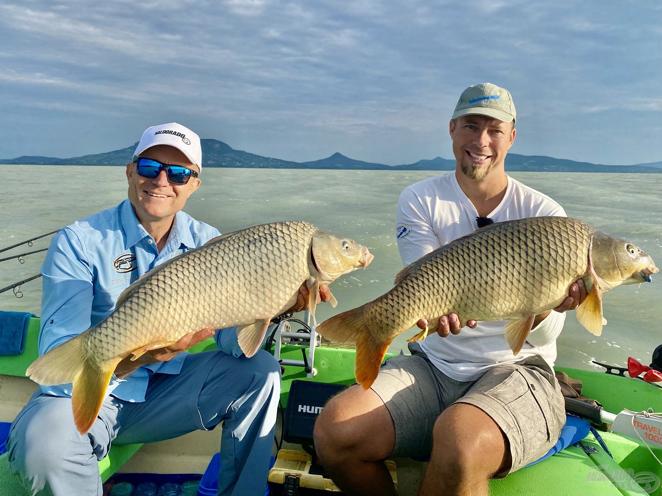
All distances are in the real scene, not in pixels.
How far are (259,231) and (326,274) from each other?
317 millimetres

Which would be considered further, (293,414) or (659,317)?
(659,317)

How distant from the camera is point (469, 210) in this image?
251 cm

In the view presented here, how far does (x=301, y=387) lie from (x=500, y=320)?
126 centimetres

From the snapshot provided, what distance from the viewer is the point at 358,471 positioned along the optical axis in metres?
2.12

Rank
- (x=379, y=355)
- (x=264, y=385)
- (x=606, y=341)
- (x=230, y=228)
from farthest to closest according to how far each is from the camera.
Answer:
(x=230, y=228)
(x=606, y=341)
(x=264, y=385)
(x=379, y=355)

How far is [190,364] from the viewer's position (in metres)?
2.41

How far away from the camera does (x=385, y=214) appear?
58.6 feet

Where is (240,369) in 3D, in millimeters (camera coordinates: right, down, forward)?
(-423, 567, 2320)

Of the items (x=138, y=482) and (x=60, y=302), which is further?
(x=138, y=482)

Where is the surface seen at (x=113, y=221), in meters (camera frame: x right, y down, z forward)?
(-1.03, -0.12, 2.35)

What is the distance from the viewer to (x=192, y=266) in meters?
1.88

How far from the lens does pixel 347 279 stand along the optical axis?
1095 centimetres

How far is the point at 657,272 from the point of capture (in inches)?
70.7

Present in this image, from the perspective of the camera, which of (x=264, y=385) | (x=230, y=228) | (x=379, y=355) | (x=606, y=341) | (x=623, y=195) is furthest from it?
(x=623, y=195)

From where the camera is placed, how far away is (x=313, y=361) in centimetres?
297

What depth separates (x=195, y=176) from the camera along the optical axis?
2.47 m

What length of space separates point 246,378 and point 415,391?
0.78 m

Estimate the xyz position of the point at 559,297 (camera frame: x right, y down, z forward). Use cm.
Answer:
(89, 19, 194)

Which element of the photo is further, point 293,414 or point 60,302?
point 293,414

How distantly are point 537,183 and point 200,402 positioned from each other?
35.5 m

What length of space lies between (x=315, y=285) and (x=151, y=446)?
1650 mm

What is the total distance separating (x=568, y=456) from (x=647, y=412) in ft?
1.95
